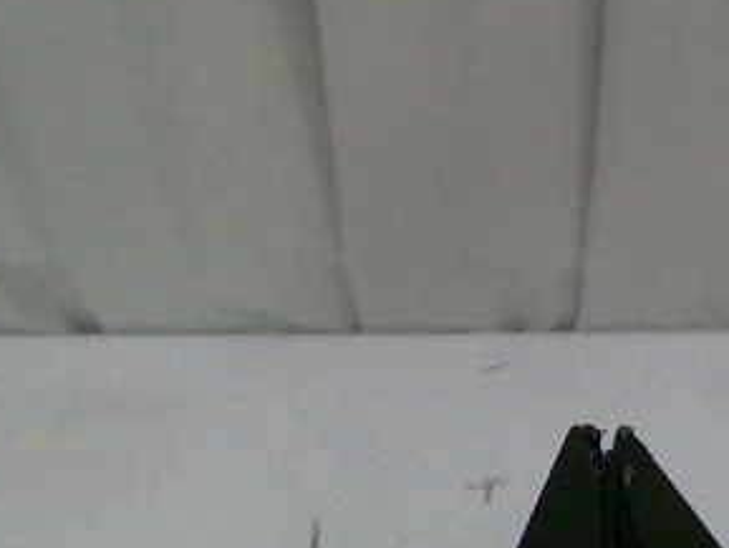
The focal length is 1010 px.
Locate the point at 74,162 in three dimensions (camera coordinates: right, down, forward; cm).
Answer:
(-13.3, -5.2, 48.5)

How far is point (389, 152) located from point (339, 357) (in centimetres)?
13.8

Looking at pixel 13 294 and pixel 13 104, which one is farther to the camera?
pixel 13 294

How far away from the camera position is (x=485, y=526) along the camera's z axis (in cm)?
45.0

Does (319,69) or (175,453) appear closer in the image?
(319,69)

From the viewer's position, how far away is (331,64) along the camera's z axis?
0.433 metres

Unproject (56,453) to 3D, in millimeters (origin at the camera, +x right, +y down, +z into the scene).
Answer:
(-149, 87, 518)

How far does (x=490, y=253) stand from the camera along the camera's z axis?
19.76 inches

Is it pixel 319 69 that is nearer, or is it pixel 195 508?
pixel 319 69

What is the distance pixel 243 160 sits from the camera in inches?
18.83

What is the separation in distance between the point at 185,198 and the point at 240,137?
4.7cm

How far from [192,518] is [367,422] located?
0.094m

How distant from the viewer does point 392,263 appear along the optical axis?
0.514 metres

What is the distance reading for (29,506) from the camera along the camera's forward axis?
49.1 centimetres

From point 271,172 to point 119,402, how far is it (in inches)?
5.98

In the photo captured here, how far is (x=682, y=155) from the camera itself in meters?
0.444

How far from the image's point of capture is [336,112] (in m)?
0.449

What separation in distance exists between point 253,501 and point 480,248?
0.527ft

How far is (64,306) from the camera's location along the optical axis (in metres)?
0.573

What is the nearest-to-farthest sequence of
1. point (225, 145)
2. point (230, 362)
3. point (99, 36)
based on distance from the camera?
point (99, 36) < point (225, 145) < point (230, 362)

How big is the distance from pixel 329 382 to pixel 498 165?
0.503ft

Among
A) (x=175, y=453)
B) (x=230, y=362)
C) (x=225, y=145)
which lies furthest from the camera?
(x=230, y=362)

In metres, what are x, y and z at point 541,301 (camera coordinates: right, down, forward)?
(0.093, 0.015, 0.527)
